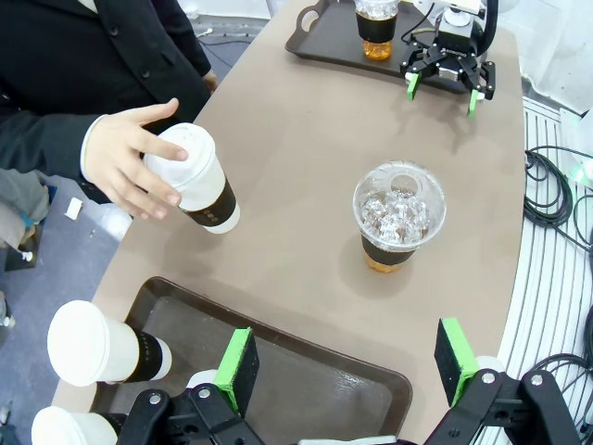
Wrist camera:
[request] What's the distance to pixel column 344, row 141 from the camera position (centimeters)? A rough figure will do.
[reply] 53 centimeters
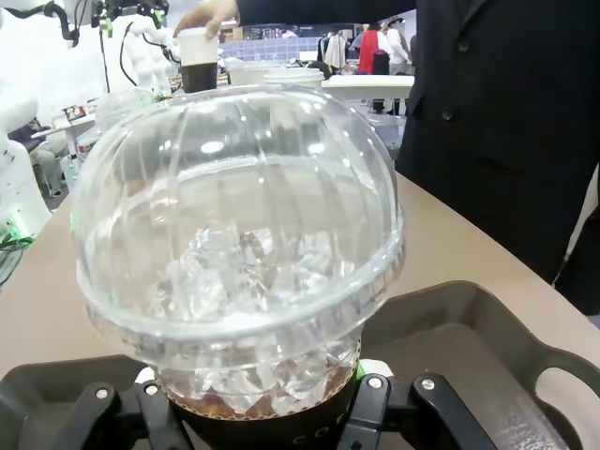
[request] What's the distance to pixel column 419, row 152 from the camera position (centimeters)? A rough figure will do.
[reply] 49 centimeters
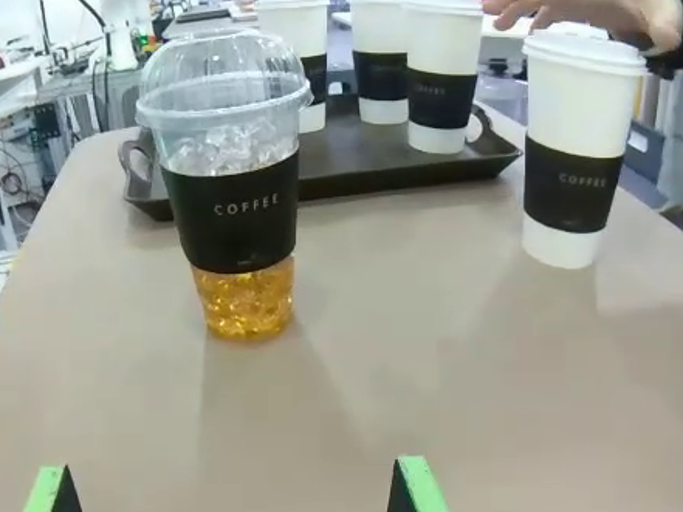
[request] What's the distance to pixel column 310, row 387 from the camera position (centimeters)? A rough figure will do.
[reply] 30 centimeters
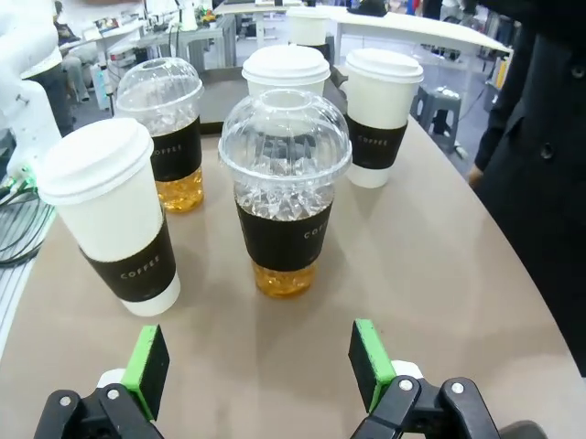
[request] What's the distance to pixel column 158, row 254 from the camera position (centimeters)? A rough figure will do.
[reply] 25 centimeters
